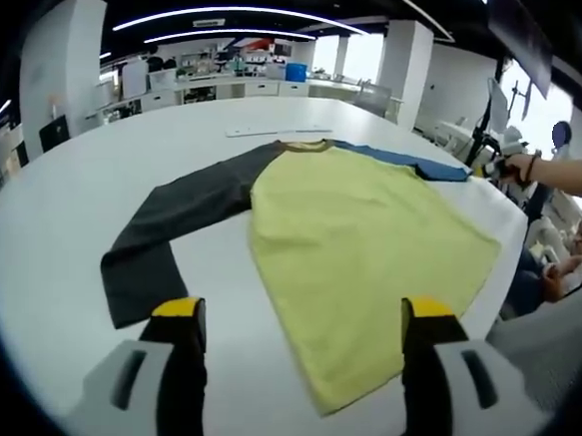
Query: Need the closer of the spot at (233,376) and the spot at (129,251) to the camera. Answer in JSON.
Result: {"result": "spot at (233,376)"}
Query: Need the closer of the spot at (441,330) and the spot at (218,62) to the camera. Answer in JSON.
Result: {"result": "spot at (441,330)"}
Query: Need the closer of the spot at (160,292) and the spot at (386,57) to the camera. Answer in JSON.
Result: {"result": "spot at (160,292)"}
